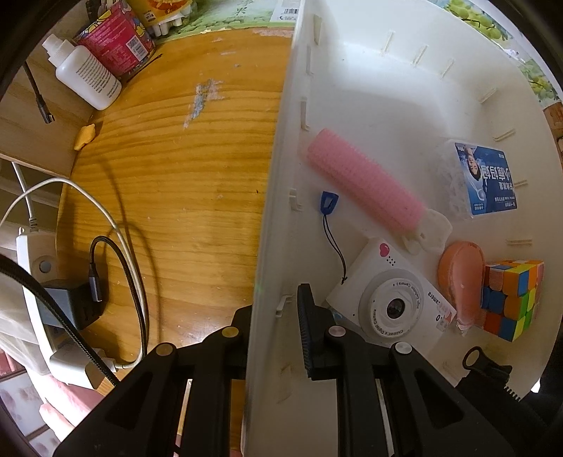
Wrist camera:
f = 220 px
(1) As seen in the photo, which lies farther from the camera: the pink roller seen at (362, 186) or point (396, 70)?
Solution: point (396, 70)
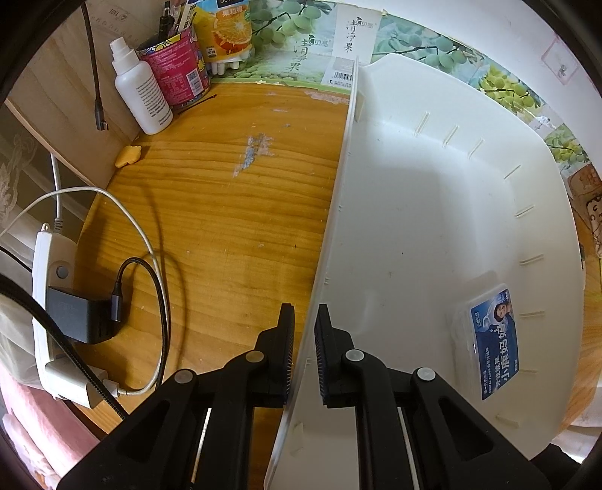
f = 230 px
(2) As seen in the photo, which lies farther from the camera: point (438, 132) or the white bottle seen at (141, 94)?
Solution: point (438, 132)
